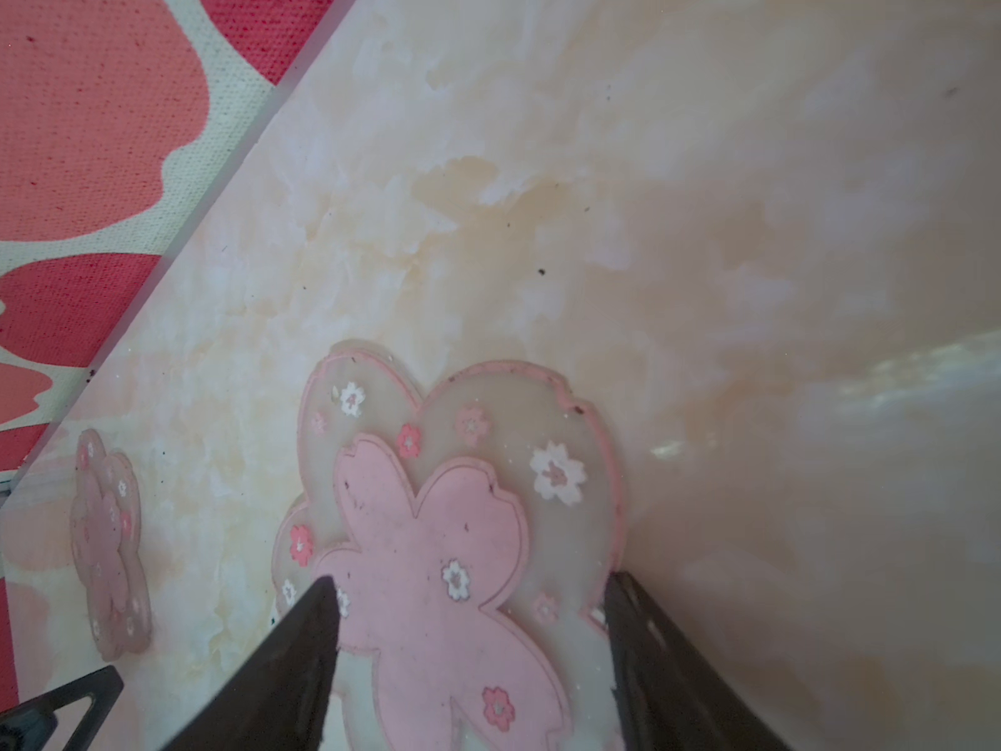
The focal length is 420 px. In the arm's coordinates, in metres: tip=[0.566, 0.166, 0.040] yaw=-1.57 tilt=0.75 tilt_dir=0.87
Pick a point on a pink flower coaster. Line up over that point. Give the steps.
Pink flower coaster: pixel (104, 507)
Where the gripper would land: (513, 559)
Offset right in the picture ~ -0.323 m
Offset up in the picture ~ -0.048 m (measured parallel to the ground, though from here the point appears above the landing spot)
Picture right, in the arm's axes = (cos(yaw), sin(yaw)) = (cos(-1.57), sin(-1.57)) = (0.001, -1.000)
Picture up, in the arm's axes = (-sin(yaw), cos(yaw)) = (1.000, 0.001)
Move = offset right * picture right + offset up * picture up = -0.323 * (0.001, -1.000) + (-0.048) * (1.000, 0.001) = (-0.048, 0.323) m
Goal = tip + move = (0.566, 0.166) + (-0.048, 0.323) = (0.518, 0.489) m
Length of the move = sqrt((-0.048)**2 + 0.323**2) = 0.327 m
Already lined up (within 0.02 m)? 0.327 >= 0.02, so no
